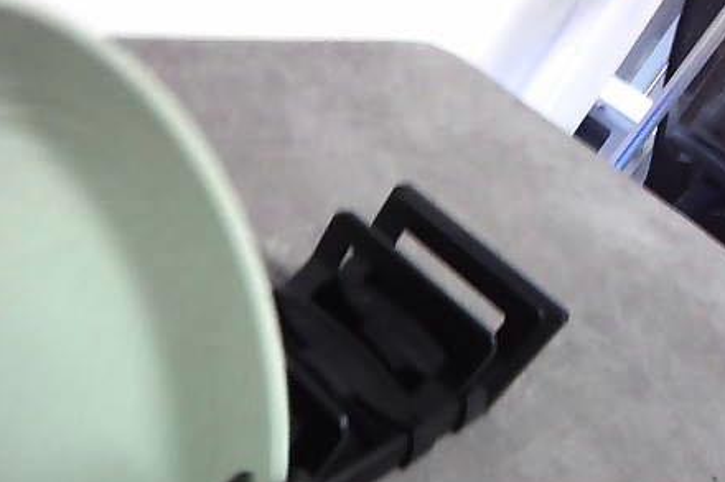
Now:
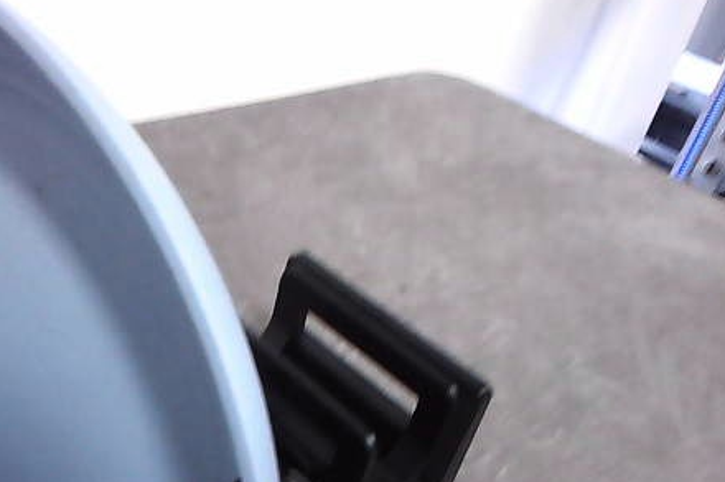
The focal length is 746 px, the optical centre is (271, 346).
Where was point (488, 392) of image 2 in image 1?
[566, 317]
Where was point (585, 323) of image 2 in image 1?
[575, 285]
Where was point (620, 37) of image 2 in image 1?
[575, 44]
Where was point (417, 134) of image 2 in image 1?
[428, 99]
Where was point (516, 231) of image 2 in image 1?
[516, 200]
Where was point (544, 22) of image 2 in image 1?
[524, 18]
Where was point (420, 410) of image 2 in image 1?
[505, 326]
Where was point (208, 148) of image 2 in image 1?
[254, 76]
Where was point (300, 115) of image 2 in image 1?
[328, 61]
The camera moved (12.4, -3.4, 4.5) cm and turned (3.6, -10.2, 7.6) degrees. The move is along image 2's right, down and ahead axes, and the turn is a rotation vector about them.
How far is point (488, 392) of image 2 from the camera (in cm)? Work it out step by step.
In image 1: (566, 317)
Lens distortion: small
Without the rotation = (566, 317) rotated by (-3.6, 10.2, -7.6) degrees = (728, 312)
Parallax in x = 728 - 488 = 240 px
Pixels from centre = 728 - 271 = 457 px
Depth = (focal length · move right - pixels from centre · move ahead) / parallax = (746 · 12.4 - 457 · 4.5) / 240 = (9250.4 - 2056.5) / 240 = 7193.9 / 240 = 30.0 cm
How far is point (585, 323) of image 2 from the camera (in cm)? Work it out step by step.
In image 1: (575, 285)
Lens distortion: small
Without the rotation = (575, 285) rotated by (-3.6, 10.2, -7.6) degrees = (732, 276)
Parallax in x = 732 - 585 = 147 px
Pixels from centre = 732 - 271 = 461 px
Depth = (focal length · move right - pixels from centre · move ahead) / parallax = (746 · 12.4 - 461 · 4.5) / 147 = (9250.4 - 2074.5) / 147 = 7175.9 / 147 = 48.8 cm
